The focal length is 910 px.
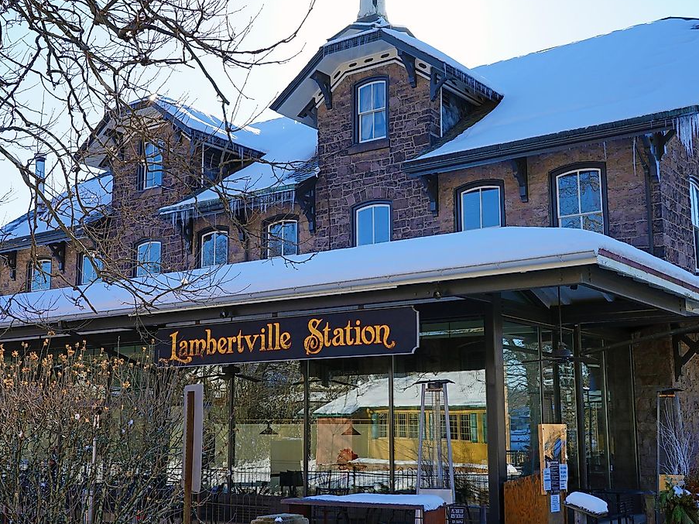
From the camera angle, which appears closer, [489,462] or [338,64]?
[489,462]

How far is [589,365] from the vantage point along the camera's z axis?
13.9m

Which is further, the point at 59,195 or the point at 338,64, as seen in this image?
the point at 338,64

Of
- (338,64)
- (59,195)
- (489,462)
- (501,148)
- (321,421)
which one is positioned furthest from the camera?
(338,64)

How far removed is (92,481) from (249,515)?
4105mm

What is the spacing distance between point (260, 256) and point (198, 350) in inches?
264

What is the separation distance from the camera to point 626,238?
14.4 metres

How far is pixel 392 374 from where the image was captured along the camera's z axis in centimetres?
1238

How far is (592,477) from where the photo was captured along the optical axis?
540 inches

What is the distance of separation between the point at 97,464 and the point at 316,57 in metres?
10.4

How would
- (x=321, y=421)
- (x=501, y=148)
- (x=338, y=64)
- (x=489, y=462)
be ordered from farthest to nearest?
(x=338, y=64) → (x=501, y=148) → (x=321, y=421) → (x=489, y=462)

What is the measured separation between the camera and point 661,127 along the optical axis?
13.8 metres

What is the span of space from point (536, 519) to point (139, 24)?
23.4 ft

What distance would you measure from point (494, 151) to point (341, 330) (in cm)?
551

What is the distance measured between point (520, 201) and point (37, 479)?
31.7 ft

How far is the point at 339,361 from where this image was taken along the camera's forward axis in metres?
12.8

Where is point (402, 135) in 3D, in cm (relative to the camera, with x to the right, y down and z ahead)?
(99, -238, 1705)

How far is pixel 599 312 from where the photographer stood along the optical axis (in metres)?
12.4

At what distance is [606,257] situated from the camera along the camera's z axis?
920cm

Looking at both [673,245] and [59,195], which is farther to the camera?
[673,245]

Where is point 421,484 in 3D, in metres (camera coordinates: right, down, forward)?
(0.91, 2.82, 11.47)

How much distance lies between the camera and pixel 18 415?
8.93m

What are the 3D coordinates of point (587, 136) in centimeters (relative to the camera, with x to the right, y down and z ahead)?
(376, -199, 1435)
